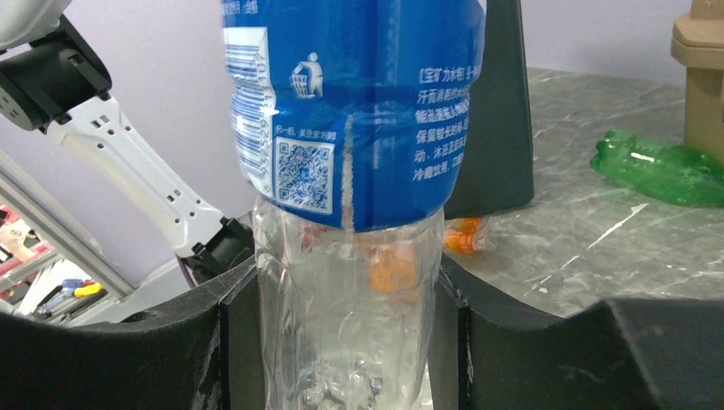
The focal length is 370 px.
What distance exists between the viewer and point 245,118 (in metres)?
0.08

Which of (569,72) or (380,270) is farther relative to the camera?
(569,72)

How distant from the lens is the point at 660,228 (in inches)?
16.02

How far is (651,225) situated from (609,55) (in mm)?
425

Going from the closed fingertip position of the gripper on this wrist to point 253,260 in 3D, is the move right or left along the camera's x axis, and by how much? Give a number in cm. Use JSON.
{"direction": "left", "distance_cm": 3.1}

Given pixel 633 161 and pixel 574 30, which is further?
pixel 574 30

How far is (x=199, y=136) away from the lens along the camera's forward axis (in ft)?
2.30

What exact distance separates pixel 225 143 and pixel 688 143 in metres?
0.72

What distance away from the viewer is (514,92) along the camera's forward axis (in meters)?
0.41

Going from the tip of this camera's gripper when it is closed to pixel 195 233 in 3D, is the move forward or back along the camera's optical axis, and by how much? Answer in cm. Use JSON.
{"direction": "forward", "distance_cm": 29.0}

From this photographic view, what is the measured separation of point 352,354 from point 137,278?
818mm

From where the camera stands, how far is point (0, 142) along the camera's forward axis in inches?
22.79

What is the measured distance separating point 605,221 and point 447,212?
0.632 ft

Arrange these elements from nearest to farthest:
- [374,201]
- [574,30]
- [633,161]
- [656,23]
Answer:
[374,201], [633,161], [656,23], [574,30]

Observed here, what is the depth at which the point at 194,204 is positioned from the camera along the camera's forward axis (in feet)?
1.46

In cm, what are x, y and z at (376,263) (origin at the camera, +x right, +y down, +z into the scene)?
(0.2, 1.4, 9.0)

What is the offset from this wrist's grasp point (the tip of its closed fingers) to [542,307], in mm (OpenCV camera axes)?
(188, 91, 237)

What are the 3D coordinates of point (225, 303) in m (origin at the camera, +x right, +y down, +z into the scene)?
(-0.033, 0.023, 0.085)

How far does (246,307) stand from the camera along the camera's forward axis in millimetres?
97

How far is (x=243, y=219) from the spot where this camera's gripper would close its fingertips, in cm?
69.3

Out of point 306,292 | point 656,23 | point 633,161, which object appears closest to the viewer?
point 306,292

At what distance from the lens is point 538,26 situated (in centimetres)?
79.6

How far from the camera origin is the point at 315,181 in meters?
0.07

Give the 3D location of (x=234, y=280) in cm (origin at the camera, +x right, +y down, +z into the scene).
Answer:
(-3.6, 2.1, 10.0)

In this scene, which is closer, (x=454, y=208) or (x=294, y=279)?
(x=294, y=279)
